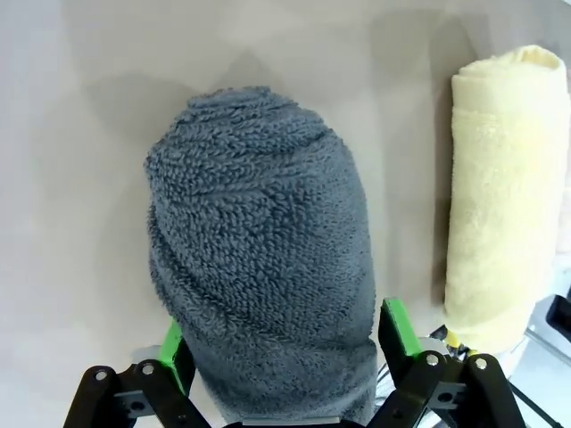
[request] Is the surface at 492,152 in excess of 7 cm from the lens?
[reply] yes
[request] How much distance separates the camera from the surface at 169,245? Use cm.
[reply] 9.0
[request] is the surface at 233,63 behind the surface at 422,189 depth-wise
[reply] no
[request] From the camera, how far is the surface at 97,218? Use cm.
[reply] 12.4
